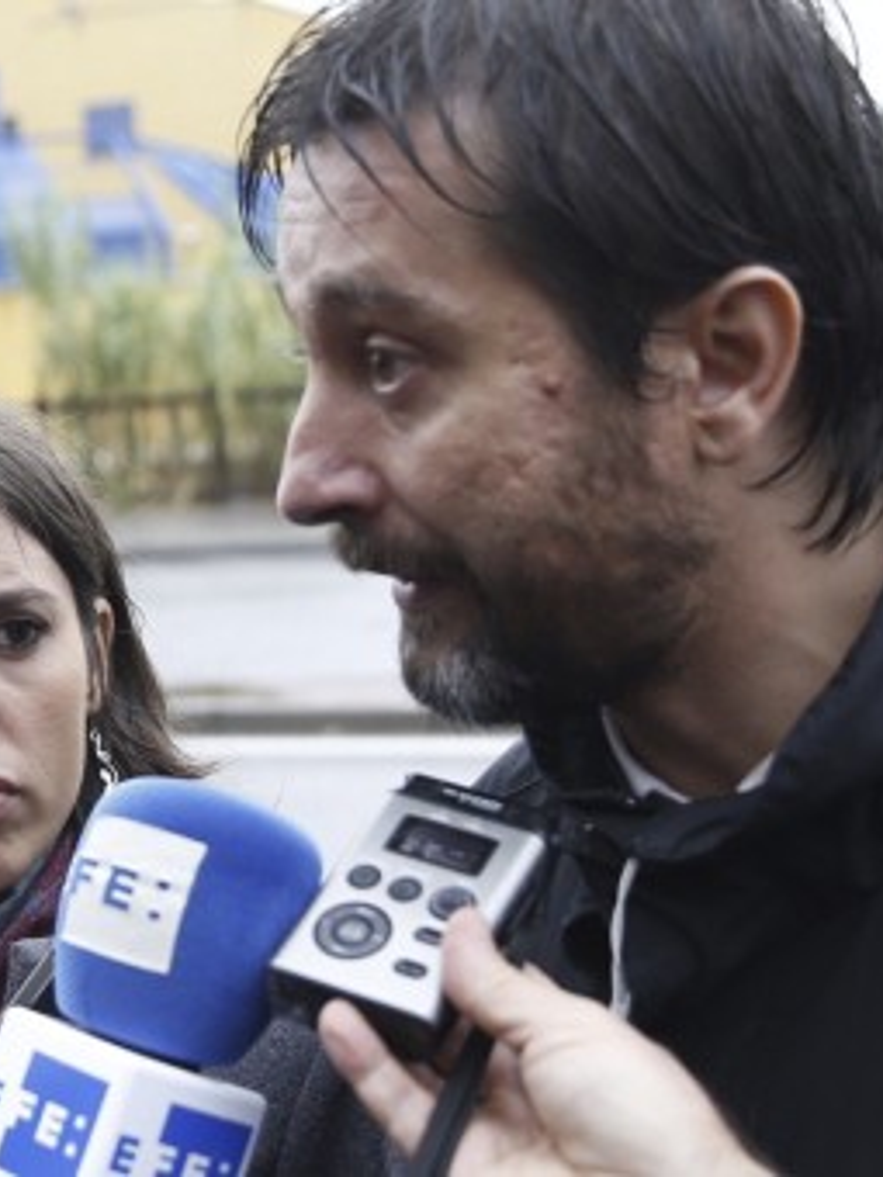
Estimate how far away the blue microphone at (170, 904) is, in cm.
144.7
